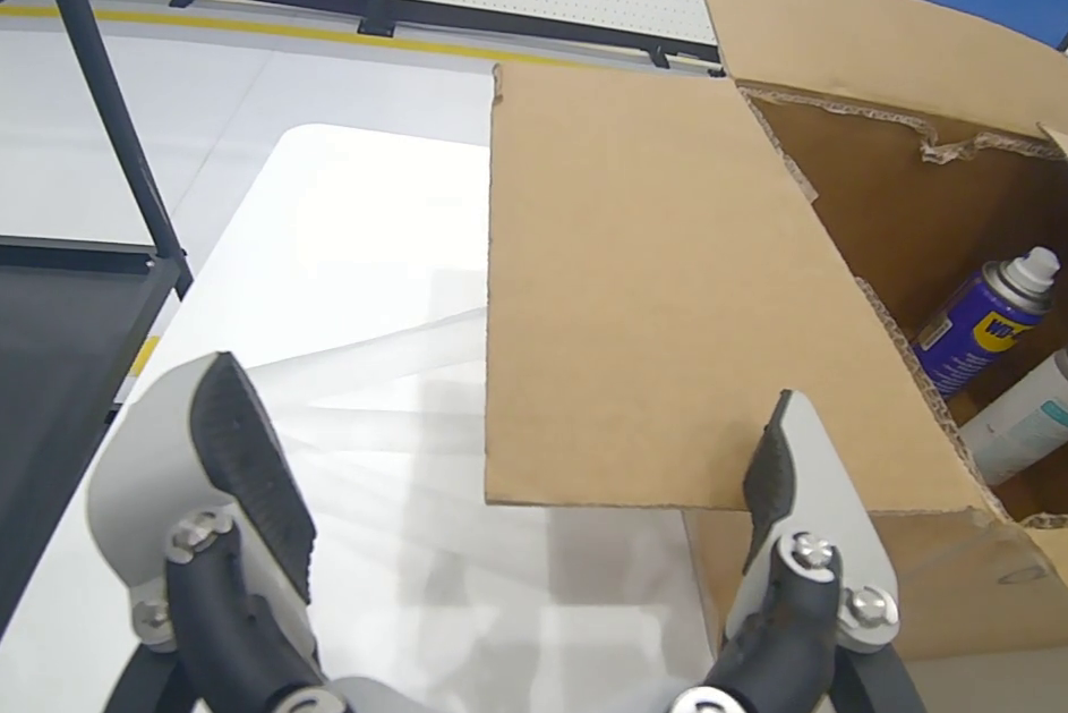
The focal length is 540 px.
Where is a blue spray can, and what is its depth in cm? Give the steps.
Location: (992, 319)
Opposite edges: (963, 284), (1015, 344)
Apparent size = √((1015 - 963)² + (344 - 284)²) = 79 px
Real size ≈ 4.5 cm
Distance from the camera = focal length · real size / apparent size = 540 · 4.5 / 79 = 30.8 cm
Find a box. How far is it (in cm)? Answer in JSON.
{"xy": [657, 259], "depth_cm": 17.2}
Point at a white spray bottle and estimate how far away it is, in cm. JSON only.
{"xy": [1064, 408], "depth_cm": 26.5}
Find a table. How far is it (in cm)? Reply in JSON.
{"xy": [315, 222], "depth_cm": 40.3}
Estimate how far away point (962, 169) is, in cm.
30.1
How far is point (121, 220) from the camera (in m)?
1.254
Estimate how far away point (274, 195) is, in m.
0.419
